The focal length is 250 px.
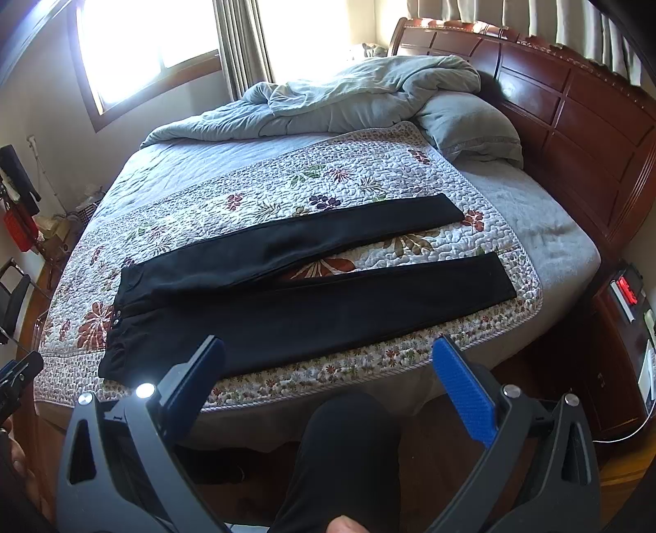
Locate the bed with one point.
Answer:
[554,230]

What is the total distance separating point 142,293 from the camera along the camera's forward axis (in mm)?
472

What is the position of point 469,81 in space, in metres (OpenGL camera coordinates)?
(0.577, 0.774, -0.696)

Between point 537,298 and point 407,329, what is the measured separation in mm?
316

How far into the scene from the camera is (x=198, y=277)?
1.589ft

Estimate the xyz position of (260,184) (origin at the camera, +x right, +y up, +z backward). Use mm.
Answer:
(-215, 260, -727)

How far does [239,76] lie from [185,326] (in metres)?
1.908

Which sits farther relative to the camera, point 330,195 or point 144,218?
point 144,218

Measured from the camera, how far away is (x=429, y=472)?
620 mm

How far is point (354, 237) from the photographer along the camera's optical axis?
1.679 feet

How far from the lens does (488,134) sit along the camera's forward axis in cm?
63.8

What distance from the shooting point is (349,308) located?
1.399ft

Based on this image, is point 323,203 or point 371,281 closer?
point 371,281

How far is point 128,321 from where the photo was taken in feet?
1.417

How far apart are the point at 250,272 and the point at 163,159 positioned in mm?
1138

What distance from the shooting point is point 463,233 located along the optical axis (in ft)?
1.653

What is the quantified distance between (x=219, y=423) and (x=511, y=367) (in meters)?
1.060

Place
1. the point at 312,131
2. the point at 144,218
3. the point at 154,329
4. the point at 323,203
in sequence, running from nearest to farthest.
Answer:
the point at 154,329 < the point at 323,203 < the point at 144,218 < the point at 312,131
